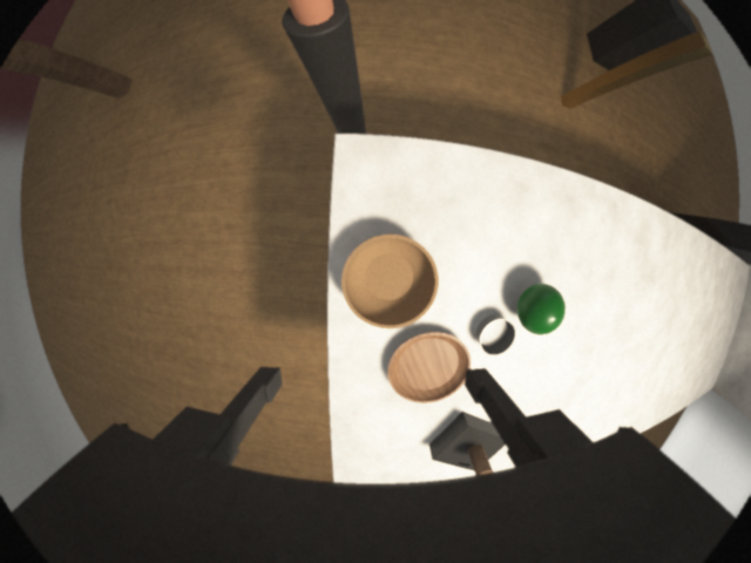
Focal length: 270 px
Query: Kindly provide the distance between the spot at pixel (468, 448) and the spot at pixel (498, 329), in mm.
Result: 203
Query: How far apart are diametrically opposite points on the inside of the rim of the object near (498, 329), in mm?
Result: 50
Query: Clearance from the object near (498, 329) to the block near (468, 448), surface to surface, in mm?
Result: 116
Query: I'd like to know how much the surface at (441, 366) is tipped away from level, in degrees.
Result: 0
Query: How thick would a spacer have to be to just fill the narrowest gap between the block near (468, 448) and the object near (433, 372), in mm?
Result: 57
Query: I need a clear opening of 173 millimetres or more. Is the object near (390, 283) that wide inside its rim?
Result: no
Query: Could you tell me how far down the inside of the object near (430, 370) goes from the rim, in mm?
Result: 13
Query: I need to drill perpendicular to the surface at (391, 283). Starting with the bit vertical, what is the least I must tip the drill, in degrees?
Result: 0
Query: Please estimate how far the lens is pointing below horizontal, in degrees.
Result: 76
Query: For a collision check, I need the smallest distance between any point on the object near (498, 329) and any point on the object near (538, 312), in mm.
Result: 8
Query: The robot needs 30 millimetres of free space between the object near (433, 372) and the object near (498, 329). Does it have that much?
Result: no
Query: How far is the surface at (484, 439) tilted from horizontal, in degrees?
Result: 4
